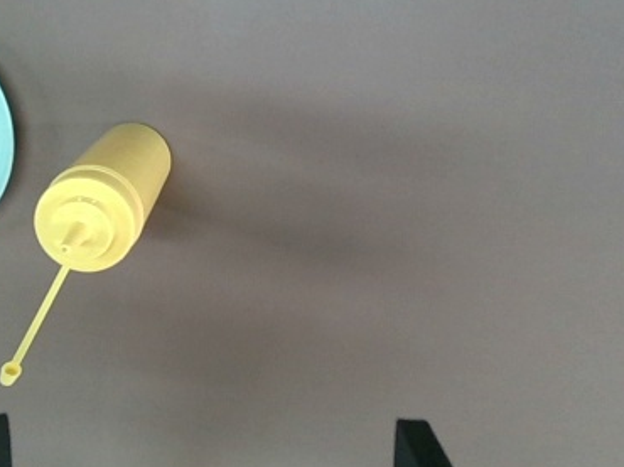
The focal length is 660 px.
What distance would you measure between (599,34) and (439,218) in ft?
0.634

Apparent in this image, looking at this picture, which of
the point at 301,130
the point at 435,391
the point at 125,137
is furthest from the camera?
the point at 435,391

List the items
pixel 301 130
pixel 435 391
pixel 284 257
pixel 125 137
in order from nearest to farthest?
pixel 125 137
pixel 301 130
pixel 284 257
pixel 435 391

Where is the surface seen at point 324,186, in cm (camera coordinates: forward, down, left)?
(55.7, -4.1, -1.0)

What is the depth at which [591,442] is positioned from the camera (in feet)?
2.203

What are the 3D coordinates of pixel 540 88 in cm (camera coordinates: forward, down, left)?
(54.2, -11.9, -18.5)

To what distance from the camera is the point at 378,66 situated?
1.724ft

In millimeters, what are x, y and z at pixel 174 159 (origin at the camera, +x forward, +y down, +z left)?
(540, -63, 116)

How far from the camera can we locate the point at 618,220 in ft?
1.932

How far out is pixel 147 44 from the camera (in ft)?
1.661

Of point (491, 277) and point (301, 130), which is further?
point (491, 277)

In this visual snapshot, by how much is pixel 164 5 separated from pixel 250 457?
0.433 metres

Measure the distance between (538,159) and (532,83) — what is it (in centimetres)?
6.5

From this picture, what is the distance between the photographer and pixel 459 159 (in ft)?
1.829

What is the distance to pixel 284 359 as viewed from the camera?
0.616 meters

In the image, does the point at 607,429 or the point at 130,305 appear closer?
the point at 130,305

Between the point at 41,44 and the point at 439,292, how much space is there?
401 mm

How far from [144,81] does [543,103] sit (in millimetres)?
328

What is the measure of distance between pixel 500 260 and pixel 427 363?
11.8cm

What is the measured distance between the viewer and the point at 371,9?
509mm

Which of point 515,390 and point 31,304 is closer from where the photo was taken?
point 31,304

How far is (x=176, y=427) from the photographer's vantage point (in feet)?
2.082

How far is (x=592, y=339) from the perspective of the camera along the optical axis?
0.630 meters
